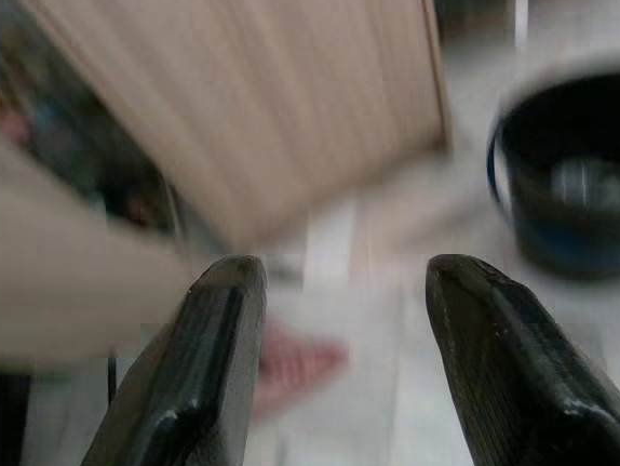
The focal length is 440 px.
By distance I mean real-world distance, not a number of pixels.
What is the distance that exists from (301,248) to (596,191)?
0.61 metres

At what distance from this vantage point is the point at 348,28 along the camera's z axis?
75.4 centimetres

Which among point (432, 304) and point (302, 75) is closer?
point (432, 304)

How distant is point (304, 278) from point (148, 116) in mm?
451

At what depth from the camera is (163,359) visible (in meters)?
0.06

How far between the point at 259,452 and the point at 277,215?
18.36 inches

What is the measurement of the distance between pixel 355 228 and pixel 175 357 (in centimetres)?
94.6

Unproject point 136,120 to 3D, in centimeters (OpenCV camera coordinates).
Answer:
(-28.1, -18.3, 71.9)

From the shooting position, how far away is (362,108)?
2.850 ft

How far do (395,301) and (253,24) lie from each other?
552mm

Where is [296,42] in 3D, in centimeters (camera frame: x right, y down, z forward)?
(-2.2, -31.7, 73.5)

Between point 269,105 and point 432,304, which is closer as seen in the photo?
point 432,304

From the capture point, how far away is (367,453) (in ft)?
2.34

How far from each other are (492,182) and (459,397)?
72.9 centimetres

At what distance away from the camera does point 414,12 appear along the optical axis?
78.2cm

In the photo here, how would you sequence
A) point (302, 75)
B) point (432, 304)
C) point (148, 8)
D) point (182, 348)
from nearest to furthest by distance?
point (182, 348) < point (432, 304) < point (148, 8) < point (302, 75)

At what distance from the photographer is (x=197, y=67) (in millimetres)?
701

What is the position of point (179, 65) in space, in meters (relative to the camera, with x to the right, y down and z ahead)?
(-0.202, -0.261, 0.688)

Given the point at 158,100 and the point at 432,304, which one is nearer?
the point at 432,304

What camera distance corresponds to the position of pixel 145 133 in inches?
29.14

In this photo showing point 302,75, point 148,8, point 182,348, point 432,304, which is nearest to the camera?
point 182,348

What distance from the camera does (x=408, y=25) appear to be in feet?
2.60

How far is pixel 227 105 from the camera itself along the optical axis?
763mm
